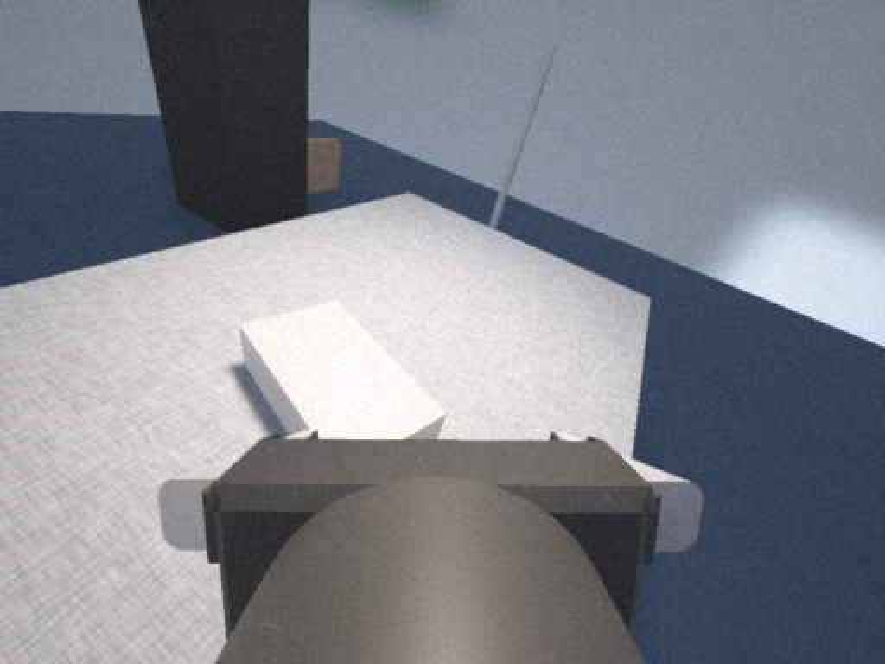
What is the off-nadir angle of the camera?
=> 54°
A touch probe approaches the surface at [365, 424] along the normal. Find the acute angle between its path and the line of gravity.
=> 0°
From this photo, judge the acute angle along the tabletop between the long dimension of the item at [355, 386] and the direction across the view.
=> 47°
